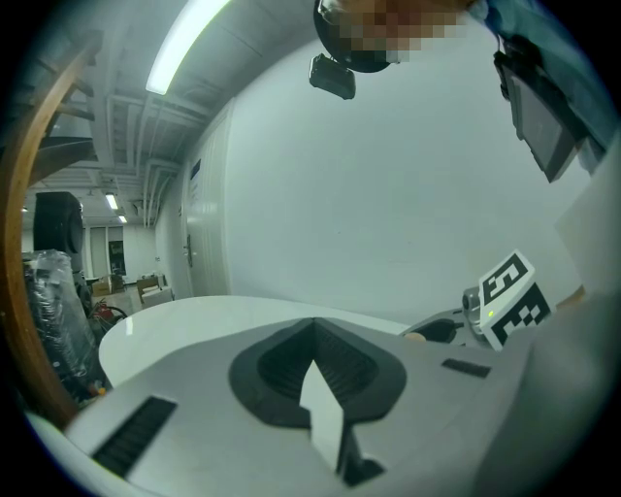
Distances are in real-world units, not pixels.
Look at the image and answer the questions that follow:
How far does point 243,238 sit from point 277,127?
498 millimetres

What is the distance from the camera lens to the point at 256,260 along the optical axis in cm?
60.5

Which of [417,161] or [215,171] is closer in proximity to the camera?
[417,161]

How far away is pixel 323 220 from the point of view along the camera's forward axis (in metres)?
0.422

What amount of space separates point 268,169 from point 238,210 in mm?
254

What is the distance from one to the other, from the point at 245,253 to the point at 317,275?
0.377 metres

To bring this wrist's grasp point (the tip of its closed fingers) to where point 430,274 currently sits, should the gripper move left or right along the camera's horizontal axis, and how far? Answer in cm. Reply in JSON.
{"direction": "right", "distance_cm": 27.3}

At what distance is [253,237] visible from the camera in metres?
0.599

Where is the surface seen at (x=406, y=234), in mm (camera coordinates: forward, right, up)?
(311, 225, 33)

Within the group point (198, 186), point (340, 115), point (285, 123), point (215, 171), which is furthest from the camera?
point (198, 186)

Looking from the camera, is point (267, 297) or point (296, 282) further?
point (267, 297)

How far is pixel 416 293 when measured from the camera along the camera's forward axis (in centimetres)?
30.6

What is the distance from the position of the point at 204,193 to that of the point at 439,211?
124.7cm

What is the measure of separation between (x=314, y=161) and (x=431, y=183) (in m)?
0.328

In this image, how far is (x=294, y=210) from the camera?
473 mm

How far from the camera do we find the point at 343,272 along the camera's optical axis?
0.407m

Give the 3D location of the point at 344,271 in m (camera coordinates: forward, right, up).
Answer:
(0.404, 0.096, -0.065)

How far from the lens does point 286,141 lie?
0.461 metres

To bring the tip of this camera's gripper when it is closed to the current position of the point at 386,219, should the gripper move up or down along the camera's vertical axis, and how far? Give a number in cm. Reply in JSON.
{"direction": "up", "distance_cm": 12.3}

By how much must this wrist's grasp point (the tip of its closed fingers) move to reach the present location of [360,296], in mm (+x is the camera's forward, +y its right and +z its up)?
(276, 130, -81)

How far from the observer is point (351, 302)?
401 millimetres

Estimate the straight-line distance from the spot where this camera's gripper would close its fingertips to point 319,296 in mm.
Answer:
362

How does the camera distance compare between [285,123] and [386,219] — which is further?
[285,123]

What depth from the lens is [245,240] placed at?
63.6 cm

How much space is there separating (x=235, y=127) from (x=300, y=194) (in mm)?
661

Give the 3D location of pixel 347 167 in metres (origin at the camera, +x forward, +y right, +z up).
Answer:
(0.366, 0.101, 0.222)

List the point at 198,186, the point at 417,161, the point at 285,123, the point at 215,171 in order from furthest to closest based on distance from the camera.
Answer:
the point at 198,186 > the point at 215,171 > the point at 285,123 > the point at 417,161
